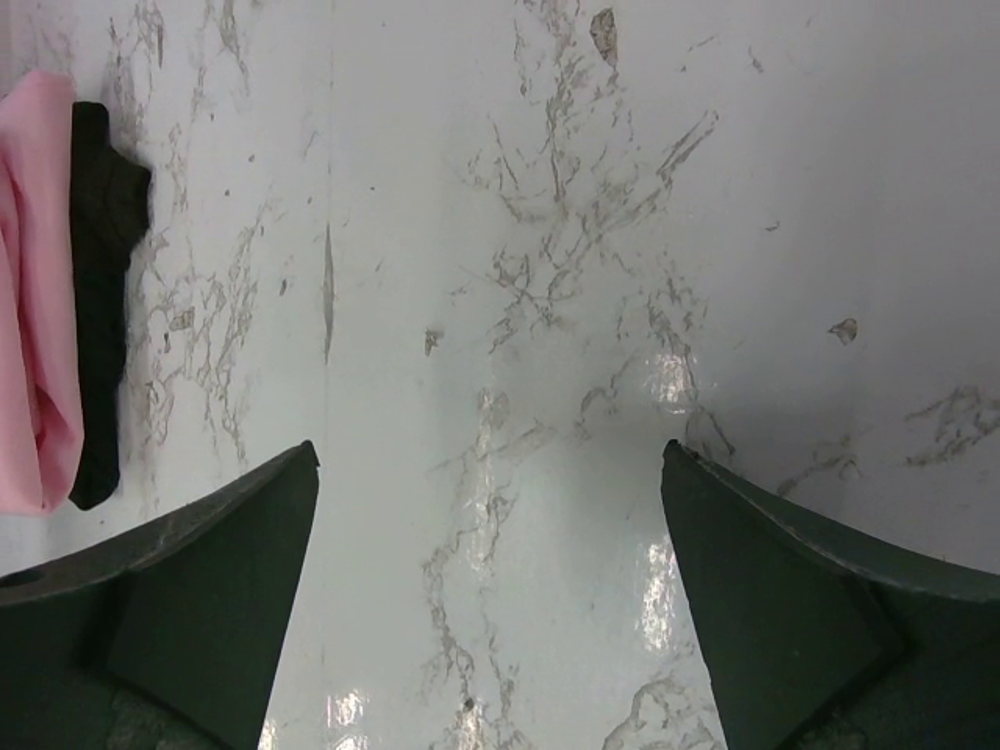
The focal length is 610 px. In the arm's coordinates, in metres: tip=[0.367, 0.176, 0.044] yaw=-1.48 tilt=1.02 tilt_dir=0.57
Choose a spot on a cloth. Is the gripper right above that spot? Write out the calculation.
Cloth: at (39, 386)
Spot straight below the gripper: (556, 448)
Error right in the picture ~ -0.283 m
Error up in the picture ~ 0.016 m
Picture right, in the arm's axes = (cos(yaw), sin(yaw)) = (cos(-1.48), sin(-1.48)) = (0.091, -0.996)
Picture up, in the arm's axes = (-sin(yaw), cos(yaw)) = (0.996, 0.091)
Move = error right * picture right + error up * picture up = -0.283 * (0.091, -0.996) + 0.016 * (0.996, 0.091) = (-0.010, 0.283) m
Target = tip + move = (0.367, 0.176) + (-0.010, 0.283) = (0.357, 0.459) m
Distance to move = sqrt((-0.010)**2 + 0.283**2) = 0.283 m
Lined up (within 0.02 m)? 0.283 >= 0.02, so no
